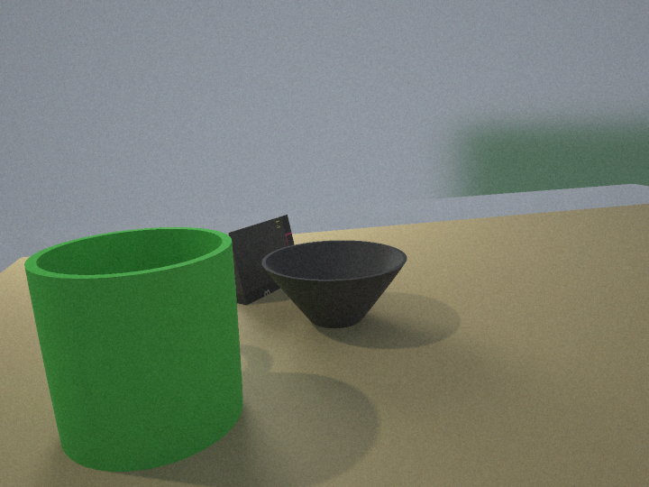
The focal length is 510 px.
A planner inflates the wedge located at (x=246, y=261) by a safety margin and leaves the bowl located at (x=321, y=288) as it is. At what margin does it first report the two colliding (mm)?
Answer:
Approx. 29 mm.
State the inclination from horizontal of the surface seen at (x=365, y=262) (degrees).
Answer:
Approx. 55°.
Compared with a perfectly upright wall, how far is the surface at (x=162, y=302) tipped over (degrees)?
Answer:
Approx. 0°.
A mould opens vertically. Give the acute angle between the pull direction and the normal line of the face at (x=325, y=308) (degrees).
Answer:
Approx. 54°.
